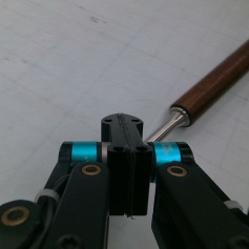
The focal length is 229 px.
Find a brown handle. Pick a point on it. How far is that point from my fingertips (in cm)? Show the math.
Where the fingertips would meet: pixel (117, 138), depth ≈ 11.4 cm
Brown handle: pixel (228, 73), depth ≈ 15.6 cm
Forward = object depth - fingertip depth = 15.6 - 11.4 = 4.2 cm
Right of the fingertips ≈ 8.0 cm
Down from the fingertips ≈ -4.1 cm
Distance = √(forward² + right² + down²) = √(4.2² + 8.0² + (-4.1)²) = 9.9 cm
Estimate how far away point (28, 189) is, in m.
0.124
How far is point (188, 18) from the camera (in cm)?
20.6
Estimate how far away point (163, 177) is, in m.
0.066
